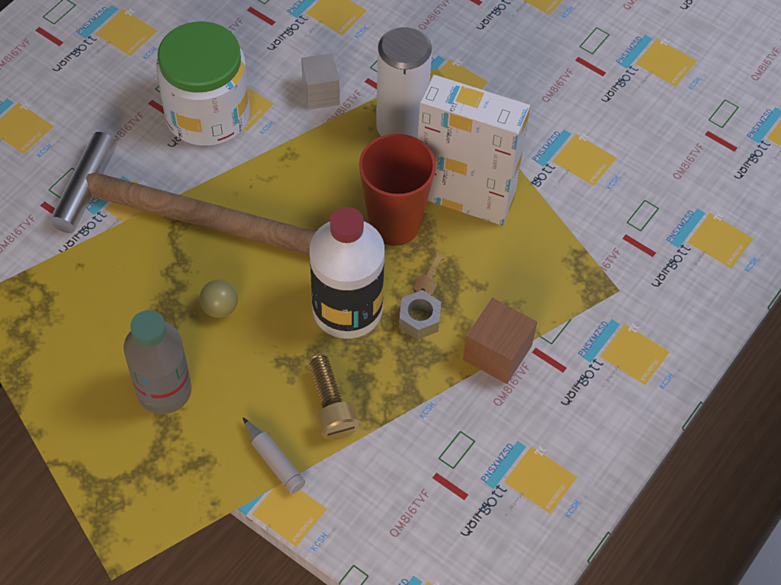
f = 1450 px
**How much distance lies between the block at x=499, y=340 and the spot at x=501, y=91, point to point in m? Number only.**
0.34

**How much distance lies between the bottle at x=347, y=275 and the spot at x=445, y=199, point to point in m? Number only.**
0.20

**How much distance lies between the key at x=428, y=279 and the ball at x=218, y=298, point to point in m? Number only.**
0.21

**How much distance lies between the spot at x=329, y=91 and the spot at x=560, y=277, point to point in m? Number only.**
0.32

**How much distance lies between the spot at x=461, y=45 and the spot at x=721, y=353, point to point in m? Number only.**
0.45

**In this image, is the block at x=499, y=340 over 0.6 m away from the camera?**
Yep

**Work out which of the spot at x=329, y=91 and the bottle at x=347, y=275 is closer to the camera.**
bottle at x=347, y=275

**which one closer to camera, the spot at x=461, y=45 or the ball at x=218, y=298?**
ball at x=218, y=298

